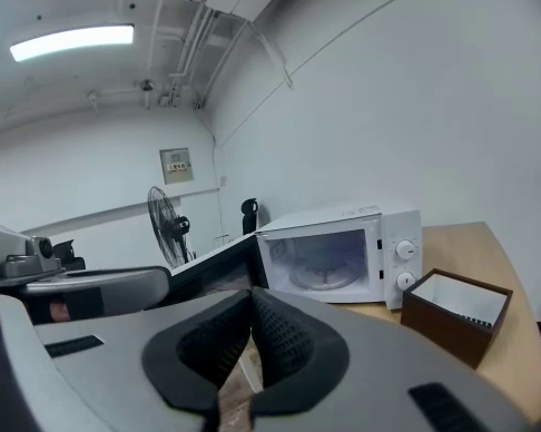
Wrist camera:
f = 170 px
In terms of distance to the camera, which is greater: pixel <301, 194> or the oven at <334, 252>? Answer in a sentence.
Of the pair pixel <301, 194> and the oven at <334, 252>, the one farther out is pixel <301, 194>.

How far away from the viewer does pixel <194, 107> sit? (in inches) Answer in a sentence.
Pixel <194, 107> is at a depth of 104.6 inches.

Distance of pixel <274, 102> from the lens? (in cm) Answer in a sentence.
Relative to the camera, pixel <274, 102> sits at a depth of 158.4 centimeters.

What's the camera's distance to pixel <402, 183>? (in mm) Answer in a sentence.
Along the camera's viewing axis, pixel <402, 183> is 957 millimeters out.

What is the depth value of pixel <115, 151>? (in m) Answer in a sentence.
Measured from the camera, pixel <115, 151> is 1.846 meters away.

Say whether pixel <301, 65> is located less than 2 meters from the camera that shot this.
yes

